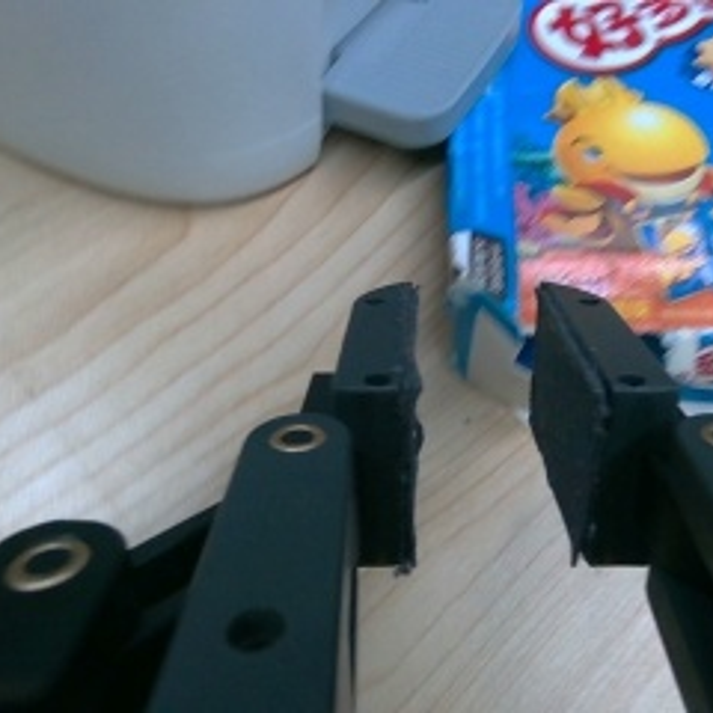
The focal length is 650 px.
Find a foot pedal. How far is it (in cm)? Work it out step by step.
Location: (426, 75)
Opposite edges: (325, 74), (491, 74)
Apparent span = 491 - 325 = 166 px
Actual span ≈ 4.7 cm
Depth = focal length * actual span / apparent span = 650 * 4.7 / 166 = 18.4 cm
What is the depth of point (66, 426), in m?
0.154
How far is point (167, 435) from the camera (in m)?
0.155
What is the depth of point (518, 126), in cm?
18.5
